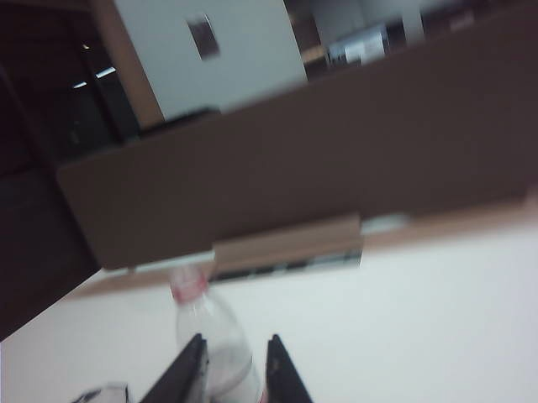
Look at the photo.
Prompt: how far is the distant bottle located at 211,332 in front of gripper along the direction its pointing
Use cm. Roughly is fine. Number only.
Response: 17

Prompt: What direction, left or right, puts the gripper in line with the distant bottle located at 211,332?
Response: left

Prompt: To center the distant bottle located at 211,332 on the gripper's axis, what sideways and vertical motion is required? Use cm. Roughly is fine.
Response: left: 5, down: 20

